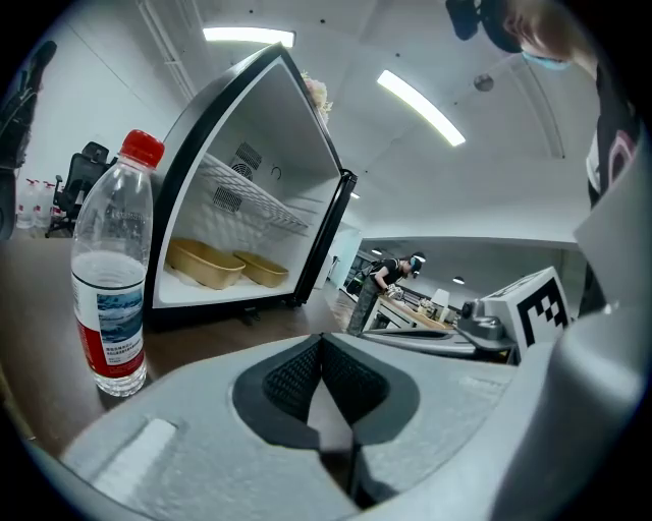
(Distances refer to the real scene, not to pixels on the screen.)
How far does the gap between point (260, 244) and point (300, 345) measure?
1.669 feet

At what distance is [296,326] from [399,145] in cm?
384.4

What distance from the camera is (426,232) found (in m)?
3.055

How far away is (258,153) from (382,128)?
3422mm

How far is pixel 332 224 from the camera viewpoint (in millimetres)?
493

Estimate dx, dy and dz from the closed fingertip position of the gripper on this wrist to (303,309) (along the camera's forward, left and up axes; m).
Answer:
(0.398, 0.077, -0.126)

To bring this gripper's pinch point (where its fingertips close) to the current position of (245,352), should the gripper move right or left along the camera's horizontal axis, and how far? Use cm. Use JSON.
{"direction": "left", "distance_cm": 5.3}

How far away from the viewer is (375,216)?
472.0 centimetres

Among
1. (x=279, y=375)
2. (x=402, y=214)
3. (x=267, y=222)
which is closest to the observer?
(x=279, y=375)

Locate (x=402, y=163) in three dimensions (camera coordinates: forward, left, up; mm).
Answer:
(3043, -1872, 2224)

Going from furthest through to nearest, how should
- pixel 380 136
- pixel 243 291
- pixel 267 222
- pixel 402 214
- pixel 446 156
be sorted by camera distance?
pixel 402 214, pixel 380 136, pixel 446 156, pixel 267 222, pixel 243 291

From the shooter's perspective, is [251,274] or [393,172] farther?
[393,172]

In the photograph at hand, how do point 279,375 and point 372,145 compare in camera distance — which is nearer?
point 279,375

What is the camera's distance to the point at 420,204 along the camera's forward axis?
3.482 meters

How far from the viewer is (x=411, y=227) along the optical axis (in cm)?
355.2

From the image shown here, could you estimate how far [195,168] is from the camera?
0.447 ft

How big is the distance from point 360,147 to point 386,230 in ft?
7.859

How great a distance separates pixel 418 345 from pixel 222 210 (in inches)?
19.60

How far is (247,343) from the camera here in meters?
0.238

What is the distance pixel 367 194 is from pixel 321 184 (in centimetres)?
453.4

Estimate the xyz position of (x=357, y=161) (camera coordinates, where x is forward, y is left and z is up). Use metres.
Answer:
(3.653, -0.903, 2.575)

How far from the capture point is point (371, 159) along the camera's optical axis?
11.159 ft

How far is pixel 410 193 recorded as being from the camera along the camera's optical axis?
3.676m

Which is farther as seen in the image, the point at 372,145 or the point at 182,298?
the point at 372,145

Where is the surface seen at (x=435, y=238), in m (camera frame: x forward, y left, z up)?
(2.856, -2.405, 0.410)

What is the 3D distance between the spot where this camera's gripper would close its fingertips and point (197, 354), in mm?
210

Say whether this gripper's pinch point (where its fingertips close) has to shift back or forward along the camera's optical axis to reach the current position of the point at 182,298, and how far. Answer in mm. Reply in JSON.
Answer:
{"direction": "forward", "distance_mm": 73}
